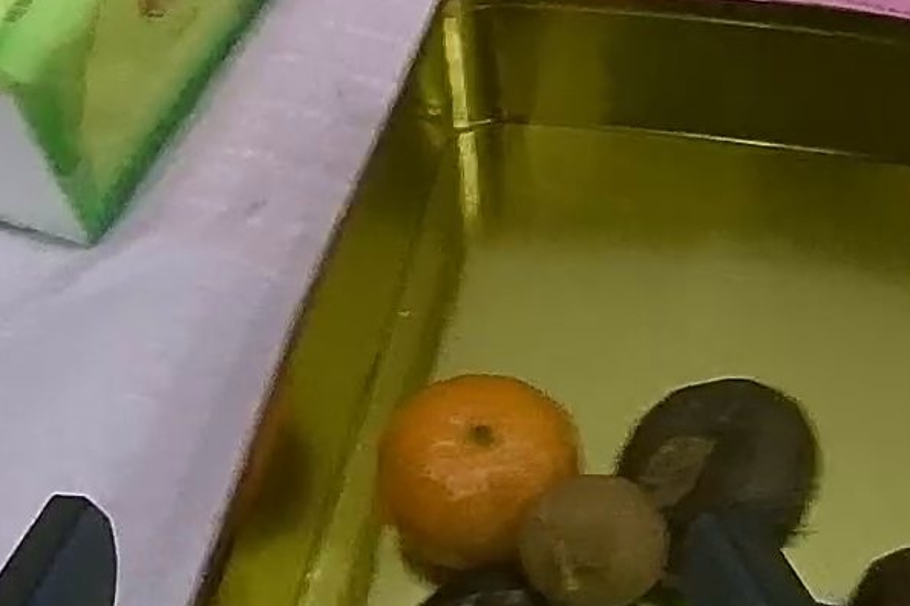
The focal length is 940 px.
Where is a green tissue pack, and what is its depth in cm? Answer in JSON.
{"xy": [72, 23], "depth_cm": 23.4}
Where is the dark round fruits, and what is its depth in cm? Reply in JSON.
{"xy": [725, 447], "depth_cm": 16.2}
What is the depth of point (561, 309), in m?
0.22
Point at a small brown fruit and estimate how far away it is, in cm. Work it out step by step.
Location: (593, 545)
Endpoints: (543, 597), (647, 493)
Apparent size = √((647 − 543)² + (597 − 493)²) = 147 px
True size ≈ 2.5 cm
Depth = focal length × true size ÷ apparent size = 940 × 2.5 ÷ 147 = 16.0 cm
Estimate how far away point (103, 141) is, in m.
0.26
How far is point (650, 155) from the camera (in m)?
0.25
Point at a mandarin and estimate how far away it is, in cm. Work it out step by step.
Location: (475, 469)
Endpoints: (400, 547), (531, 386)
Apparent size = √((531 − 400)² + (547 − 386)²) = 208 px
True size ≈ 4.0 cm
Depth = focal length × true size ÷ apparent size = 940 × 4.0 ÷ 208 = 18.1 cm
